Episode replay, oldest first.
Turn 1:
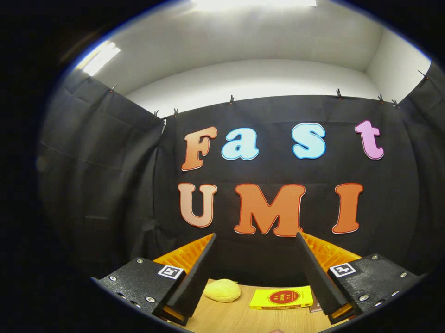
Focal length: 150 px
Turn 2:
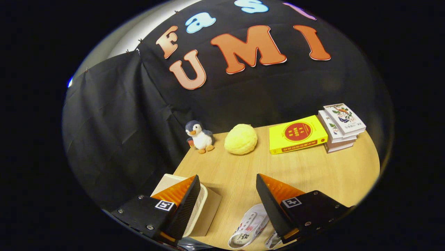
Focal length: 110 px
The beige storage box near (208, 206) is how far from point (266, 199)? They're about 29.0 centimetres apart.
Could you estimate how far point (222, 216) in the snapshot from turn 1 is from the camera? About 79.8 centimetres from the camera.
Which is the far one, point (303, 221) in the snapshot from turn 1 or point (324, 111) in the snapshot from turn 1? The more distant is point (324, 111) in the snapshot from turn 1.
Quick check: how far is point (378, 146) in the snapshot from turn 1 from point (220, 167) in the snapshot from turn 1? Best guess: 91.9 centimetres.
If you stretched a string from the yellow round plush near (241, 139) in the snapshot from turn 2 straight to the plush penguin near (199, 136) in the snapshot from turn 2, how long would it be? 27.5 centimetres
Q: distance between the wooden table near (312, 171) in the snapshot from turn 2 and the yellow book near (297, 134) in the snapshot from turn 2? I'd say 19.4 centimetres.
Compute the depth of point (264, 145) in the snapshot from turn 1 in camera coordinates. That's 79.7 centimetres.
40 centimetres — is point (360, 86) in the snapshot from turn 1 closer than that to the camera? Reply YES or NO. NO.
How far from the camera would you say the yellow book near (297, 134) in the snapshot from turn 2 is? Around 42.5 centimetres.
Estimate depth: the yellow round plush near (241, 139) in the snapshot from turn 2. That's 49.8 centimetres.
